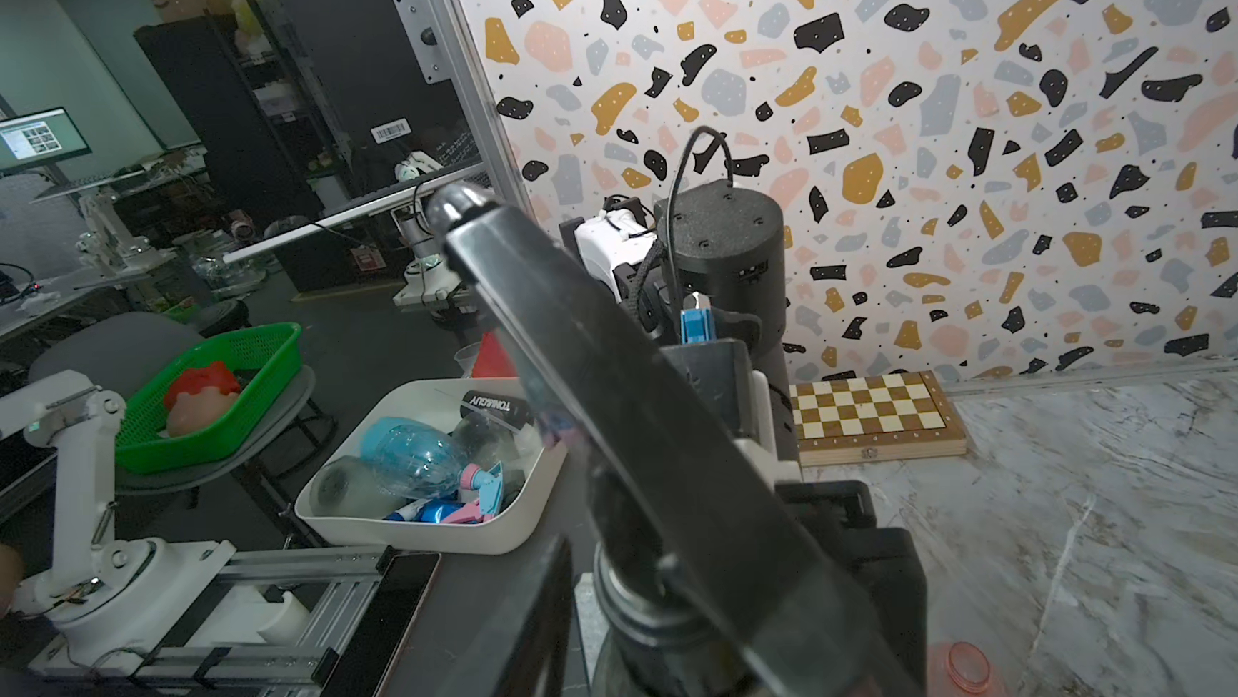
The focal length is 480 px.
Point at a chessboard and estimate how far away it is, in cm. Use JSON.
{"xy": [888, 416], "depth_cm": 65.8}
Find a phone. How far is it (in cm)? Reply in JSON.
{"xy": [354, 660], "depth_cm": 54.9}
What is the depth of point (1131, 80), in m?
0.57
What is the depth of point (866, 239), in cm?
69.2
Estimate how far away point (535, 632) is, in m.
0.07
